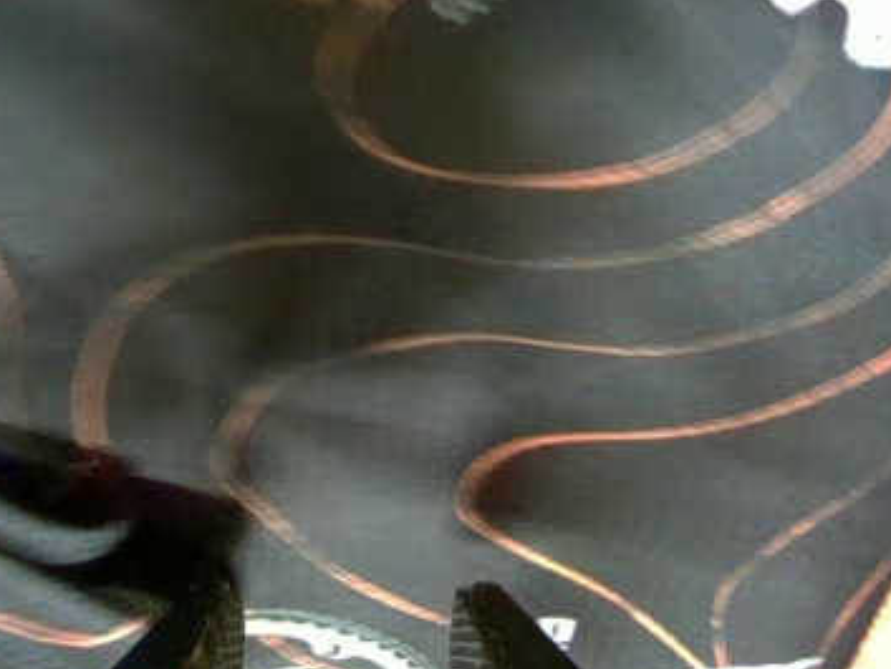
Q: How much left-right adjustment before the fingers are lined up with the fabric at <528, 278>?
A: Lining my fingers up with the fabric at <528, 278> takes a sideways move of 2 cm to the right.
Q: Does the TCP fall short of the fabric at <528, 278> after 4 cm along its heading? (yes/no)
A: no
